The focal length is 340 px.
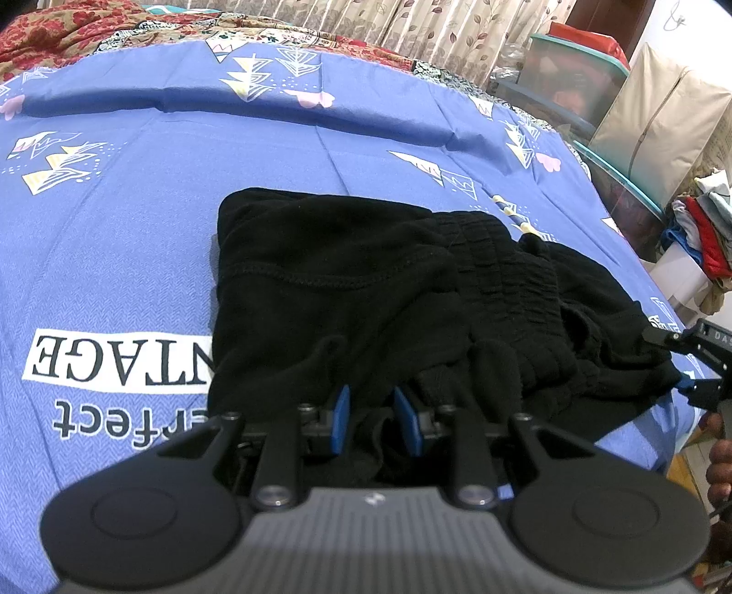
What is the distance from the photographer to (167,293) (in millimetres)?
171

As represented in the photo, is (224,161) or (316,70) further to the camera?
(316,70)

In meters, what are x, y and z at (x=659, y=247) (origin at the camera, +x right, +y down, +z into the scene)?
(0.762, -0.177, 0.659)

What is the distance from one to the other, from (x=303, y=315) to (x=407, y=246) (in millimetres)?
70

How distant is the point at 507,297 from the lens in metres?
0.194

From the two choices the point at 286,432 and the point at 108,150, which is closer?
the point at 286,432

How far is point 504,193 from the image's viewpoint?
0.525m

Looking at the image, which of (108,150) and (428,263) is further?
(108,150)

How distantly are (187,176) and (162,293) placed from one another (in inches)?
6.16

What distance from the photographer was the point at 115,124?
0.301 meters

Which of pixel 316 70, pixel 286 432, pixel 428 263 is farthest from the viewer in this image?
pixel 316 70

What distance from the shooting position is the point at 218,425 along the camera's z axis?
0.084 m

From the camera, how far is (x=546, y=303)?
197mm

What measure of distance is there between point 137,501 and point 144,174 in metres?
0.304

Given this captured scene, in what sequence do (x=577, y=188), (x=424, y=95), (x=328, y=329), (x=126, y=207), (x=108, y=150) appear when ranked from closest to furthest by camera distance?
1. (x=328, y=329)
2. (x=126, y=207)
3. (x=108, y=150)
4. (x=424, y=95)
5. (x=577, y=188)

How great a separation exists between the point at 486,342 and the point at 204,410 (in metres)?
0.136

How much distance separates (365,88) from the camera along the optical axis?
507 millimetres

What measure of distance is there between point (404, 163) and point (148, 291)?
15.41 inches

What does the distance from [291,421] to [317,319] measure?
0.064m

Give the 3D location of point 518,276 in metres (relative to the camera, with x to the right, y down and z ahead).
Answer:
(0.090, -0.023, 0.199)

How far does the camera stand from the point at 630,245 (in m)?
0.647

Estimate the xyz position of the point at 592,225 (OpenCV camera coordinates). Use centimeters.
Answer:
(47.7, -19.3, 61.7)

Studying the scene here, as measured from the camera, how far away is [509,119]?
69.2 centimetres
